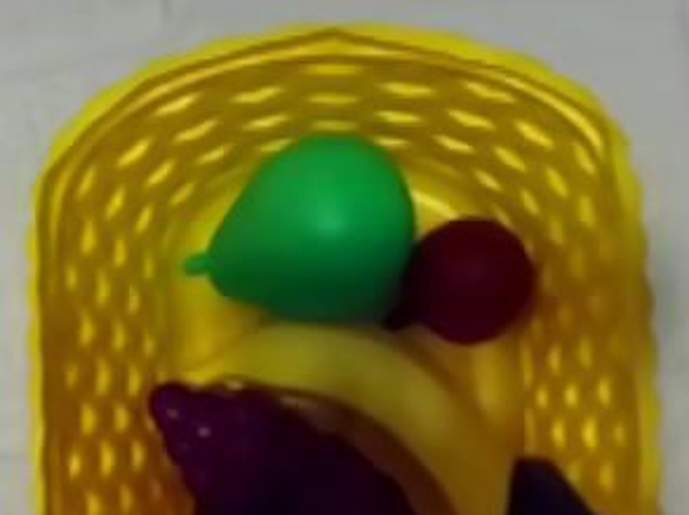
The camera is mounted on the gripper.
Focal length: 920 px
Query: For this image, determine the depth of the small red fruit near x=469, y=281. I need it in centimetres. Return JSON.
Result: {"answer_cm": 31.7}
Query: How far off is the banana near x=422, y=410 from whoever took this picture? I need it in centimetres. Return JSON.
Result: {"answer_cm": 31.5}
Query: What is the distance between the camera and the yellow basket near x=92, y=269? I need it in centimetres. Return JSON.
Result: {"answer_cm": 27.8}
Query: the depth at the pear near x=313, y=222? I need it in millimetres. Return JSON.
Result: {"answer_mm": 300}
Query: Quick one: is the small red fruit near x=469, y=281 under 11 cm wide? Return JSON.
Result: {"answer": true}
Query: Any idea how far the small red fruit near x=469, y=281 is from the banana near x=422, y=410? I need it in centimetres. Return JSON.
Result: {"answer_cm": 4.8}
